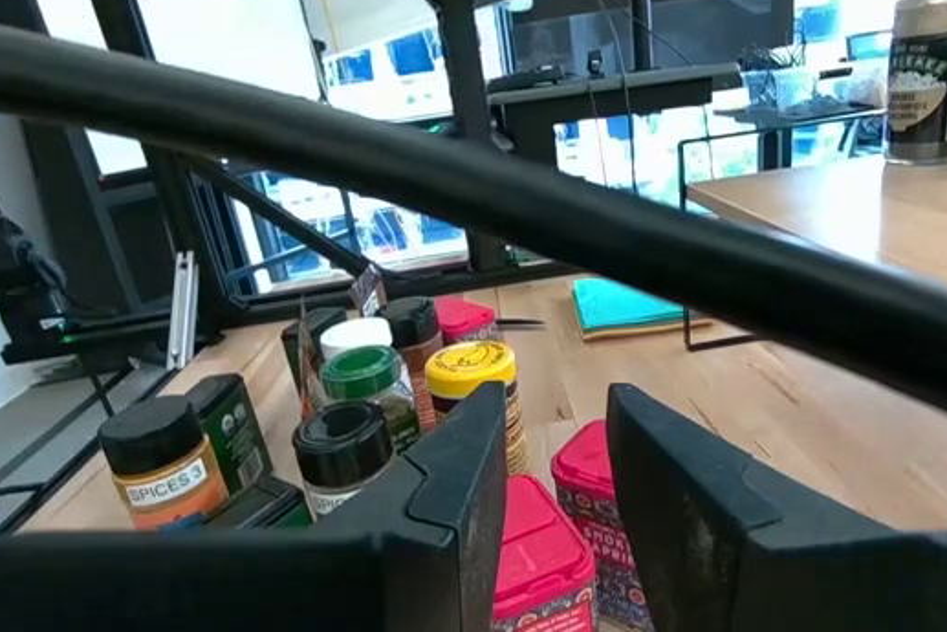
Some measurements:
tool tip to the red-topped box at column 543, row 598, distance please
Approx. 12.8 cm.

How far ahead of the fingertips, along the approach axis, is the yellow-lidded jar at column 475, row 363?
Approx. 18.3 cm.

How far sideways must you move the gripper to be aligned with the yellow-lidded jar at column 475, row 363?
2.5 cm left.

